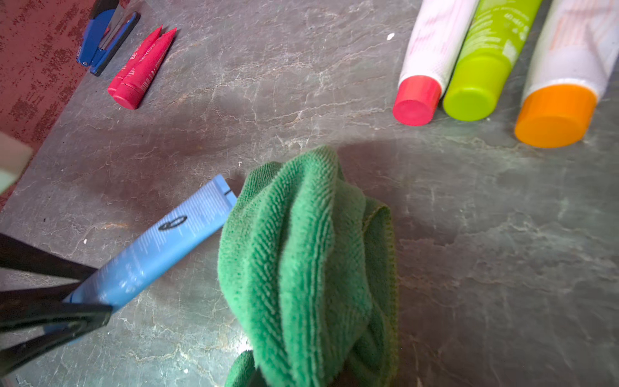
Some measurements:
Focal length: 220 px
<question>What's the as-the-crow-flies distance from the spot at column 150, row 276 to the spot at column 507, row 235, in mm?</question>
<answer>Just about 238 mm.</answer>
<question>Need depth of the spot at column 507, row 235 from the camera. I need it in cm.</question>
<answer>Approximately 12.5 cm.</answer>
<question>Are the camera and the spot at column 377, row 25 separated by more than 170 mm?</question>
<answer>Yep</answer>
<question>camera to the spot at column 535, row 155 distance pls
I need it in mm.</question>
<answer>132 mm, roughly.</answer>
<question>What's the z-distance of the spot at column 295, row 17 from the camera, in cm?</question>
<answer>It's 26.4 cm away.</answer>
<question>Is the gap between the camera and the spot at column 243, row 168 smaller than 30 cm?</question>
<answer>Yep</answer>
